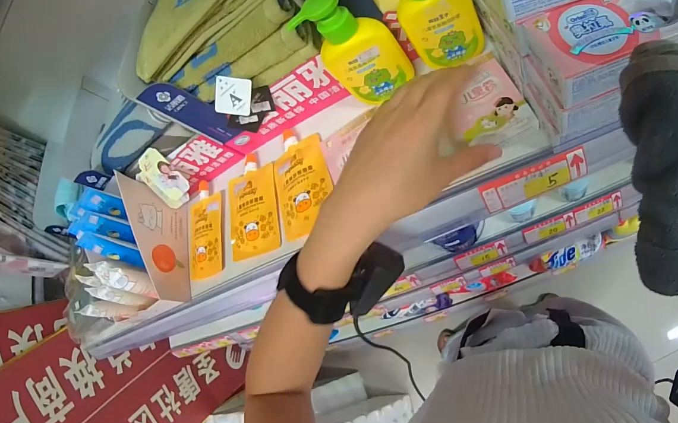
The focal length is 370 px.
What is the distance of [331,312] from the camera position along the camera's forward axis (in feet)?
0.915

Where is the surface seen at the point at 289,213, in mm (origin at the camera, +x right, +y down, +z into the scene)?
(-54, 2, 398)

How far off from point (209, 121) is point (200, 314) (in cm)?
26.3

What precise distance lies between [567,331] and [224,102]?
45.9 centimetres

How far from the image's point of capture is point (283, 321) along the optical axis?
28.3 centimetres

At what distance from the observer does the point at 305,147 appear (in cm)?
41.1

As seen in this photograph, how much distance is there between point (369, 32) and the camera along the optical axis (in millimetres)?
295

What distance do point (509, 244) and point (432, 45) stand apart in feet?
1.206

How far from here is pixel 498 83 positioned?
29.9 centimetres

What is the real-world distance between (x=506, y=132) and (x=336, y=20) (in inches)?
6.85

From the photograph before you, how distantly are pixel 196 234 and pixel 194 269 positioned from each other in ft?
0.156

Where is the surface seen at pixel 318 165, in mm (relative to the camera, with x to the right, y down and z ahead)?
(-22, -48, 389)

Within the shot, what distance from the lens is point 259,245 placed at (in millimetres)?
417

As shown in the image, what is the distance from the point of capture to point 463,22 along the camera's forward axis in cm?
28.4

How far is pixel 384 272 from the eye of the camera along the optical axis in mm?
297

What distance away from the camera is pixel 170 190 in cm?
46.8

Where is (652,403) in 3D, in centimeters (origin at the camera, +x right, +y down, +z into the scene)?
(28.1, 18.5, 21.0)

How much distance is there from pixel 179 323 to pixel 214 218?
7.56 inches
